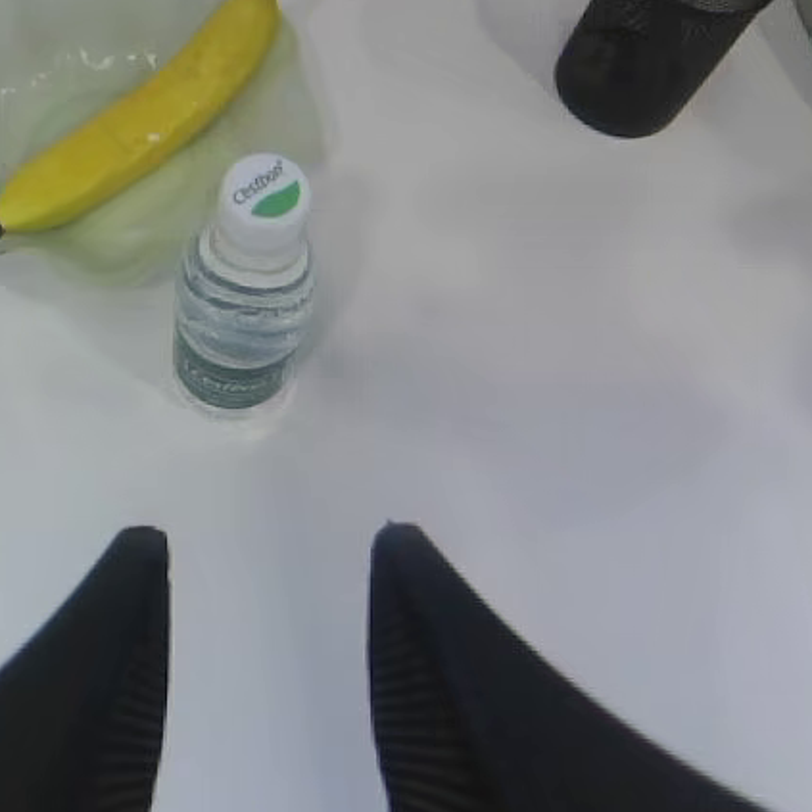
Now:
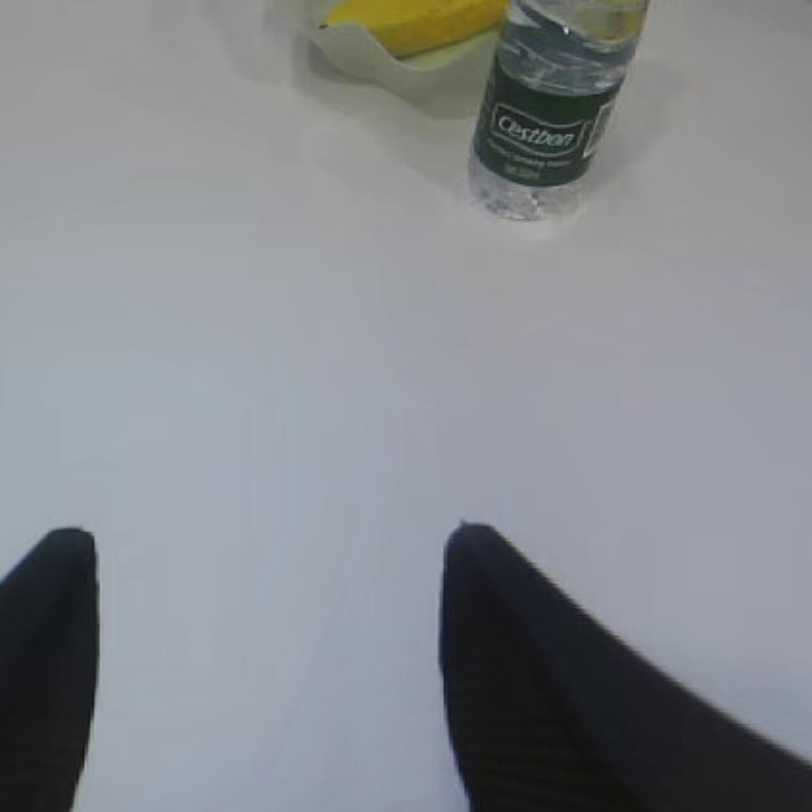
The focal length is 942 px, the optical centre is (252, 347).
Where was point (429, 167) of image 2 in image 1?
[134, 365]
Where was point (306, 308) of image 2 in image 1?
[27, 593]
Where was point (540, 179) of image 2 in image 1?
[243, 404]
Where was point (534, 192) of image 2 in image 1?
[240, 410]
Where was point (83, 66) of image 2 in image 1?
out of view
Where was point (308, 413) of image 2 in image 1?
hidden
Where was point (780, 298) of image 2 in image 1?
[475, 473]
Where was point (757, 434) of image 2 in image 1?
hidden
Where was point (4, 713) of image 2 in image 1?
on the gripper
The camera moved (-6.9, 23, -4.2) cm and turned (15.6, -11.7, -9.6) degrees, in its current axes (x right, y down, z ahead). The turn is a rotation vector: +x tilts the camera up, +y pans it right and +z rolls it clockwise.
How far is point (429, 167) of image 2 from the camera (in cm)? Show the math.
In image 1: (134, 365)
Lens distortion: small
With the camera's turn undone = (134, 365) rotated by (-15.6, 11.7, 9.6) degrees = (303, 624)
Parallax in y = 624 − 167 = 457 px
Pixels from centre = 624 − 347 = 277 px
Depth = (focal length × move down − pixels from centre × move ahead) / parallax = (942 × 23 − 277 × (-4.2)) / 457 = (21666 − (-1163.4)) / 457 = 22829.4 / 457 = 50.0 cm
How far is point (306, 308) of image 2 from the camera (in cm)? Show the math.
In image 1: (27, 593)
Lens distortion: small
With the camera's turn undone = (27, 593) rotated by (-15.6, 11.7, 9.6) degrees = (147, 851)
Parallax in y = 851 − 308 = 543 px
Pixels from centre = 851 − 347 = 504 px
Depth = (focal length × move down − pixels from centre × move ahead) / parallax = (942 × 23 − 504 × (-4.2)) / 543 = (21666 − (-2116.8)) / 543 = 23782.8 / 543 = 43.8 cm
